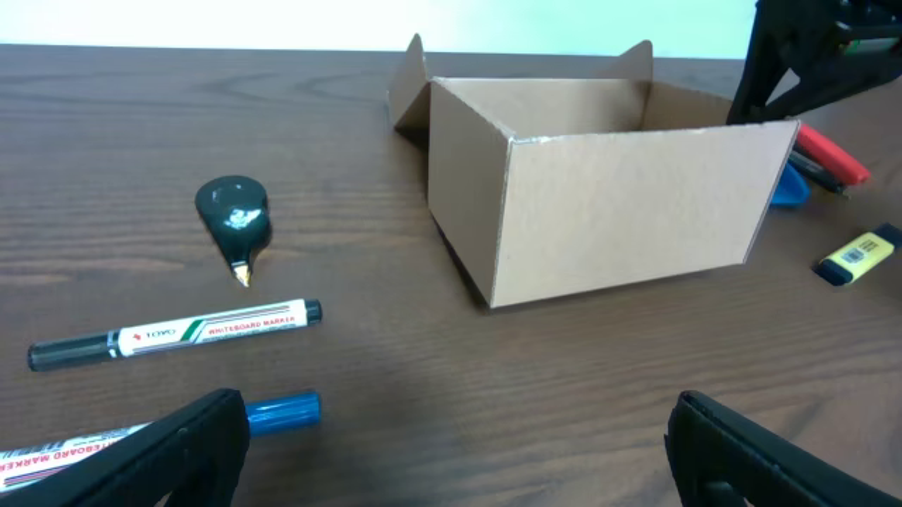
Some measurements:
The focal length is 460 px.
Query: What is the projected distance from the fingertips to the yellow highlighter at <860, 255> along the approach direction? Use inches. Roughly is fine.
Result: ~10 in.
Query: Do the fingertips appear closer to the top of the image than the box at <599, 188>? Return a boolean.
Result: False.
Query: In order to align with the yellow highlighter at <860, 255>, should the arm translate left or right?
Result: Right.
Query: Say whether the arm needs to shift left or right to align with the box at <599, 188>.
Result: Right.
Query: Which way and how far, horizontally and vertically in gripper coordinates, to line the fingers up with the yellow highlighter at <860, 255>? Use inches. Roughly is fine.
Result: Right 13 in / down 4 in.
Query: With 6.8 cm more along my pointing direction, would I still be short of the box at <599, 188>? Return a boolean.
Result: True
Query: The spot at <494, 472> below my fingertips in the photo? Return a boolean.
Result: True.
